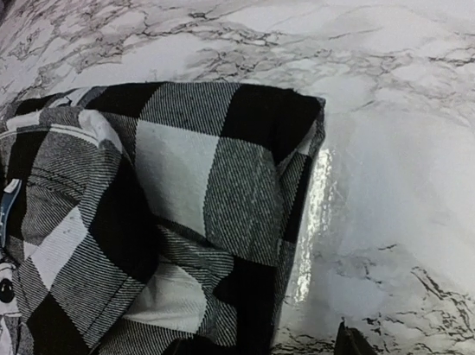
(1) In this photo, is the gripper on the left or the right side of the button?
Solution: Right
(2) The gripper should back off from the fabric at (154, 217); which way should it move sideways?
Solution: Right
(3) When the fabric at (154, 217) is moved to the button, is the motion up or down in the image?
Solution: Down
